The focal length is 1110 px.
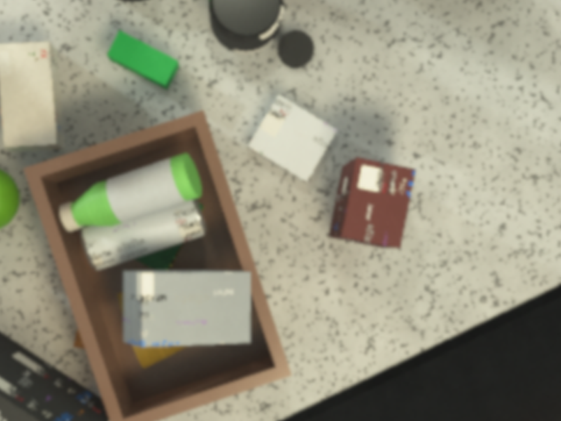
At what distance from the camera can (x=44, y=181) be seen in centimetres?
120.8

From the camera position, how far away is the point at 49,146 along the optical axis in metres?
1.267

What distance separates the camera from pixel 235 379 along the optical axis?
3.941ft

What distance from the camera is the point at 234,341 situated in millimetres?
1173

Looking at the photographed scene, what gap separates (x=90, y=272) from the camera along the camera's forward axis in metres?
1.303

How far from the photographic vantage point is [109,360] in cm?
123.3

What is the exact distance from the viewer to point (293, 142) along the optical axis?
1.294 metres
